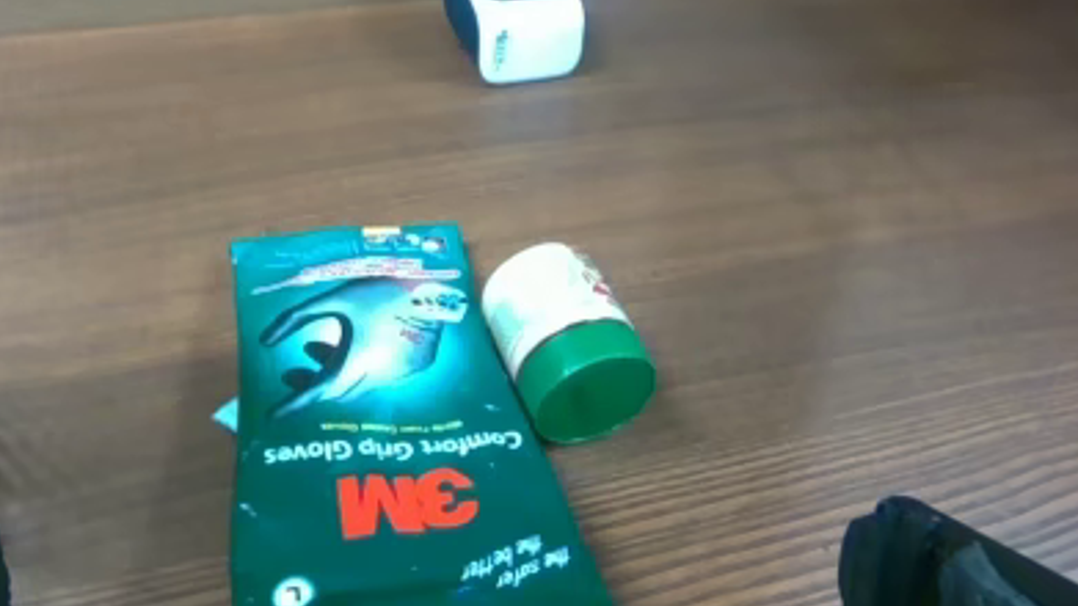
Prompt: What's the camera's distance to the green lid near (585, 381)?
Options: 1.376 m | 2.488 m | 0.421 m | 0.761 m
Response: 0.421 m

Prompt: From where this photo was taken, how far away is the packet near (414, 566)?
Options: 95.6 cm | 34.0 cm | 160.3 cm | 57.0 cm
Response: 34.0 cm

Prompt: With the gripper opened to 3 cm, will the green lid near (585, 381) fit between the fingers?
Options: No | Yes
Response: No

